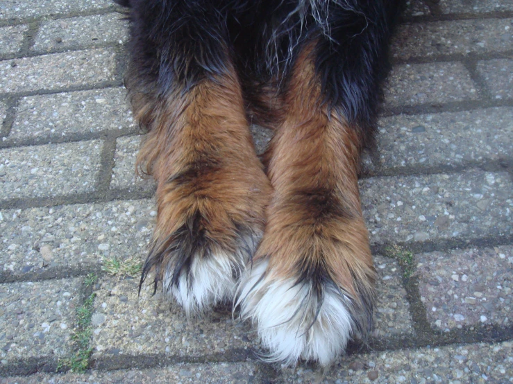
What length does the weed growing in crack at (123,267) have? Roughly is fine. I'd guess 1 in.
